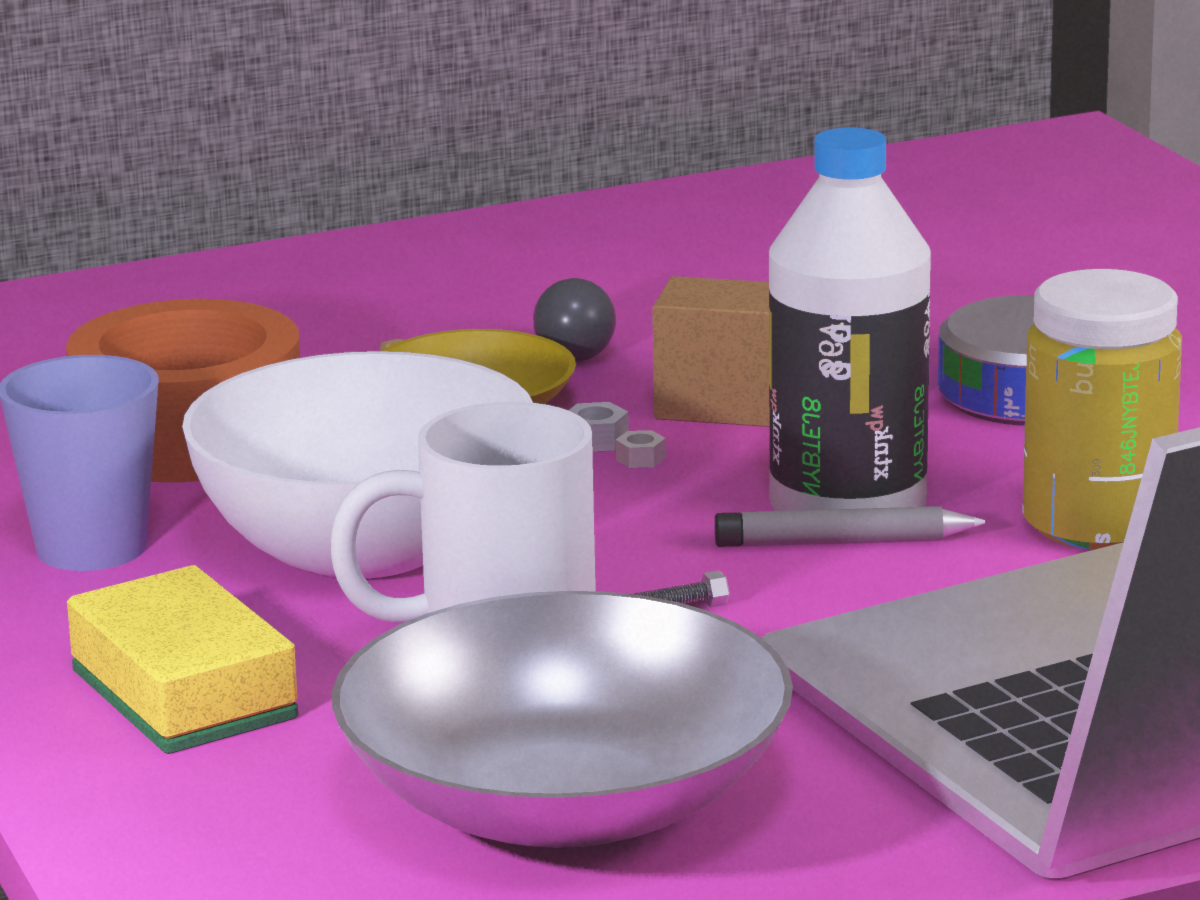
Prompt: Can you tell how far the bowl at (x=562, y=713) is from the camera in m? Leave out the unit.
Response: 1.4

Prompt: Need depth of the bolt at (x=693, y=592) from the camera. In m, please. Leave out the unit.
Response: 1.5

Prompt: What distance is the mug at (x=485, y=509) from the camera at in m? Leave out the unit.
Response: 1.4

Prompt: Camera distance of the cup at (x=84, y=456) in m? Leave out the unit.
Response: 1.6

